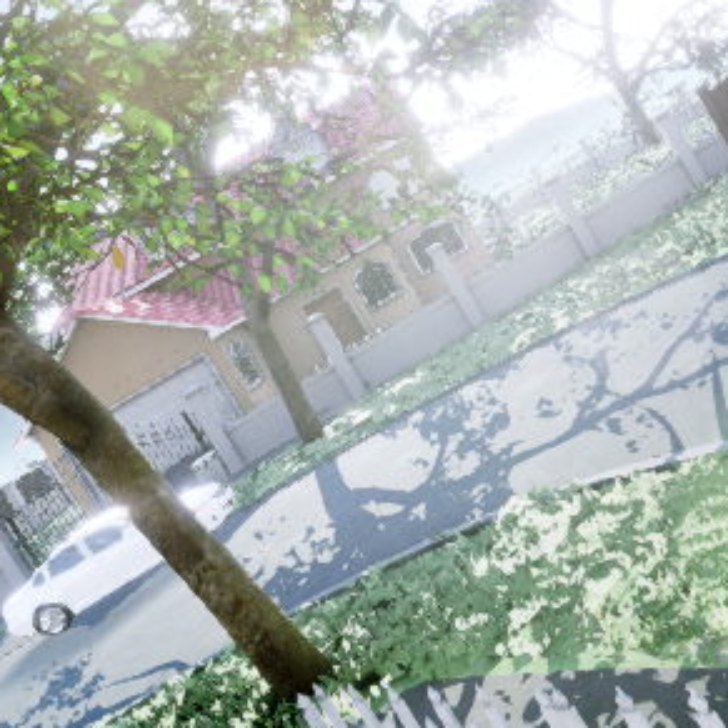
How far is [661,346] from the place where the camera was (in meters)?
11.4

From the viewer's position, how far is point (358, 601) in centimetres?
973

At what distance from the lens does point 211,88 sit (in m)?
4.43

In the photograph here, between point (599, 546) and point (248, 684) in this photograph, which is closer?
point (599, 546)

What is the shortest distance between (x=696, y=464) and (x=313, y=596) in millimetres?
5482

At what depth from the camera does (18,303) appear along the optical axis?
22045mm

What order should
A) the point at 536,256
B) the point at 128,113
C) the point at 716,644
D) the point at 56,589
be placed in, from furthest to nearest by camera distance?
1. the point at 536,256
2. the point at 56,589
3. the point at 716,644
4. the point at 128,113

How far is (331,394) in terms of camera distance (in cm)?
2246

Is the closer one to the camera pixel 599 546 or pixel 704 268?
pixel 599 546

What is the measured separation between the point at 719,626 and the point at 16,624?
51.9 ft

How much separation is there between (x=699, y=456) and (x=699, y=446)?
409 millimetres

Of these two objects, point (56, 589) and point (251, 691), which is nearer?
point (251, 691)

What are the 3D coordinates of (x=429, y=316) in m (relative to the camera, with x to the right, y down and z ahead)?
(1.86, -1.40, 21.90)

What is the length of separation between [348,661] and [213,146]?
13.8 m

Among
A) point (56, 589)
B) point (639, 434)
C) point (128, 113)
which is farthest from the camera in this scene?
point (56, 589)

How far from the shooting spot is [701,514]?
22.5ft

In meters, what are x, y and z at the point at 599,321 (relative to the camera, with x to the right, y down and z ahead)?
(4.56, -0.84, 15.02)

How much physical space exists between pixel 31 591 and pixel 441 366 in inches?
364

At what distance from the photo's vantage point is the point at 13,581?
23641 millimetres

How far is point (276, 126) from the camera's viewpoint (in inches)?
1224

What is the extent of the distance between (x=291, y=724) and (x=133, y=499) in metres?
2.60

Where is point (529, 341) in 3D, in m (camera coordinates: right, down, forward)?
(3.49, -0.52, 16.53)

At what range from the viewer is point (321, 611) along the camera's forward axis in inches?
404
